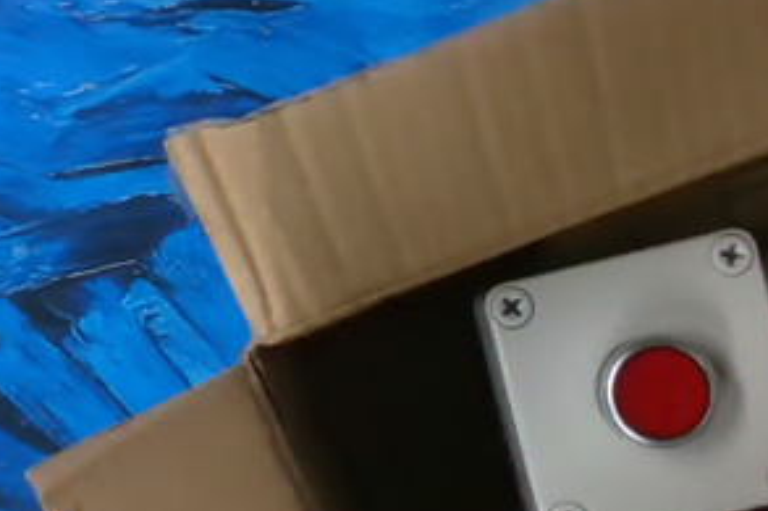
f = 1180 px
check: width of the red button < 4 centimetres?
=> yes
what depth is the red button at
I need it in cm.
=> 30.7
